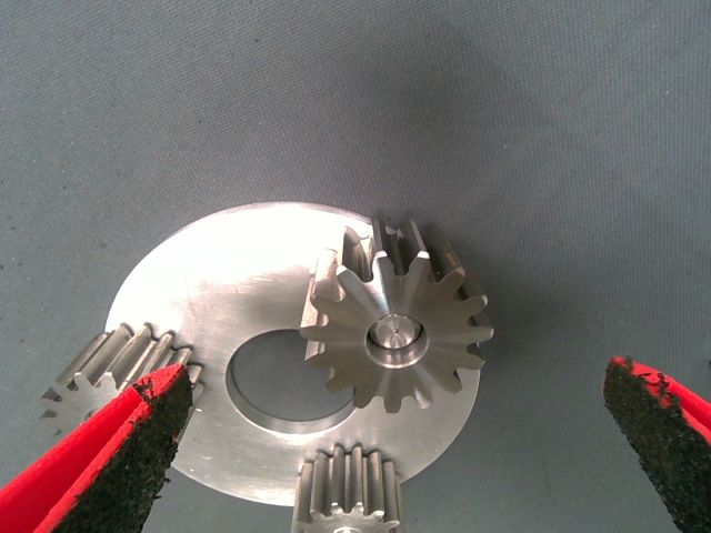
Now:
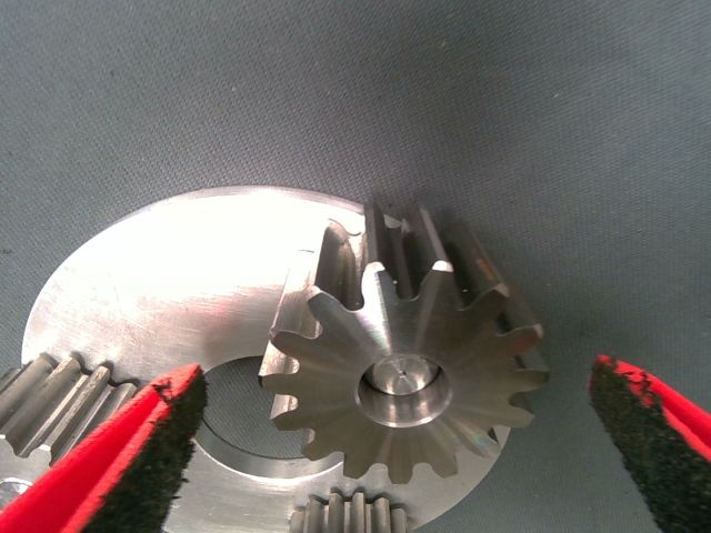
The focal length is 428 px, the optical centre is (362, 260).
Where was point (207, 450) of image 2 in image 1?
[238, 408]
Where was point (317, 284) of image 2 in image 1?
[343, 265]
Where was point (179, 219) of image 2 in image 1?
[238, 224]
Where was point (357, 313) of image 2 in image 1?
[368, 285]
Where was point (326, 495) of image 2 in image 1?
[330, 450]
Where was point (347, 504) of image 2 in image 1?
[347, 457]
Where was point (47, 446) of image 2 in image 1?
hidden
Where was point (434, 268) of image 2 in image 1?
[418, 256]
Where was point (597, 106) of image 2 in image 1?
[533, 153]
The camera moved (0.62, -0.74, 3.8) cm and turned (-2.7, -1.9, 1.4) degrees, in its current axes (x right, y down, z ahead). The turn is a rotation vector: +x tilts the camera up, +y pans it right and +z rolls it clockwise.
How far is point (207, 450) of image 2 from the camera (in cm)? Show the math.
In image 1: (238, 408)
Lens distortion: small
Without the rotation = (238, 408) rotated by (2.7, 1.9, -1.4) degrees = (258, 387)
Parallax in y = 387 - 450 = -63 px
Pixels from centre = 387 - 260 = 127 px
Depth = (focal length * move down - pixels from centre * move ahead) / parallax = (428 * (-0.74) - 127 * 3.8) / (-63) = (-316.72 - 482.6) / (-63) = -799.32 / (-63) = 12.7 cm
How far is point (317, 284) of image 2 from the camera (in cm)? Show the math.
In image 1: (343, 265)
Lens distortion: small
Without the rotation = (343, 265) rotated by (2.7, 1.9, -1.4) degrees = (357, 245)
Parallax in x = 357 - 317 = 40 px
Pixels from centre = 357 - 362 = -5 px
Depth = (focal length * move right - pixels from centre * move ahead) / parallax = (428 * 0.62 - (-5) * 3.8) / 40 = (265.36 - (-19)) / 40 = 284.36 / 40 = 7.1 cm
